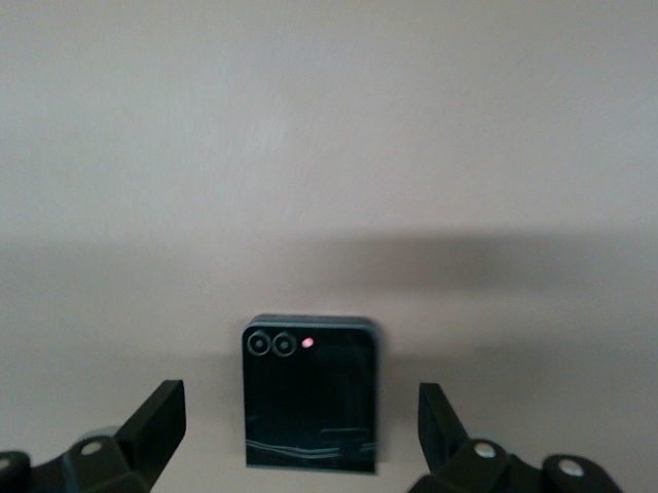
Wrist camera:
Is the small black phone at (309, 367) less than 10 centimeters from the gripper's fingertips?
yep
